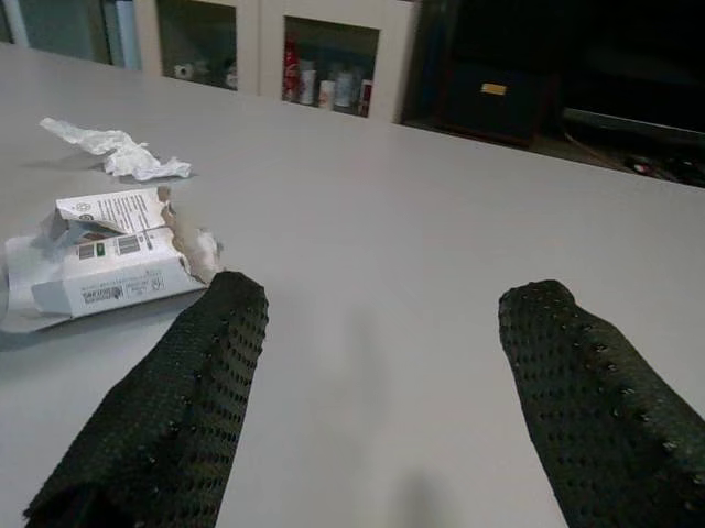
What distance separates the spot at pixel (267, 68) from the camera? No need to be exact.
Its depth is about 43 in.
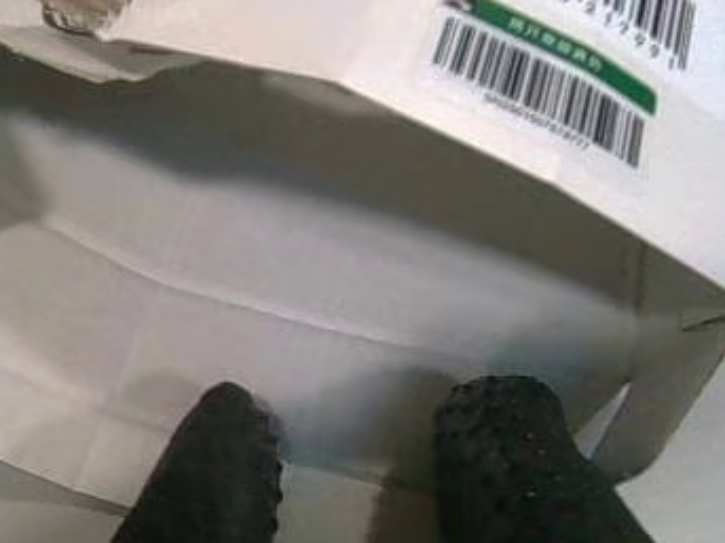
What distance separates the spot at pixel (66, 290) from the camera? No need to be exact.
Its depth is about 4 in.
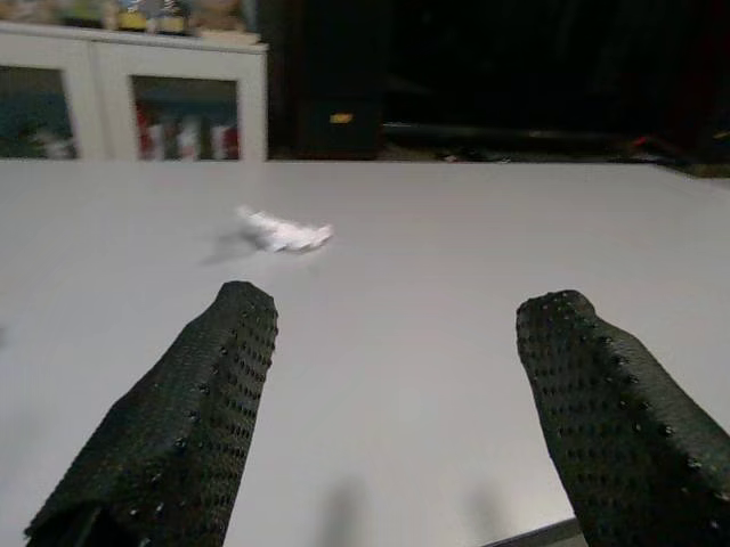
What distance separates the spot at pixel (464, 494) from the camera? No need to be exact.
Its depth is about 9 in.
